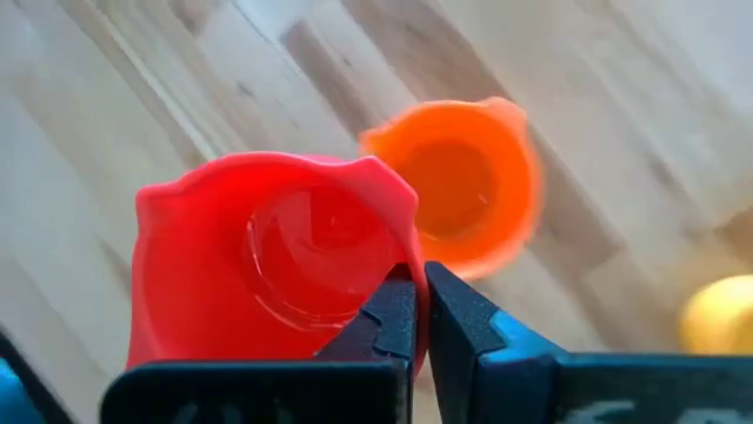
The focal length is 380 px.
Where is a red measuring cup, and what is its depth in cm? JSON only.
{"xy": [278, 231], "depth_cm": 13.5}
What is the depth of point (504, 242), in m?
0.187
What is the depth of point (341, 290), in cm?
13.5
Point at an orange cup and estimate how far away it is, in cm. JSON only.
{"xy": [453, 145], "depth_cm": 22.5}
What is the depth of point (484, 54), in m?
0.221
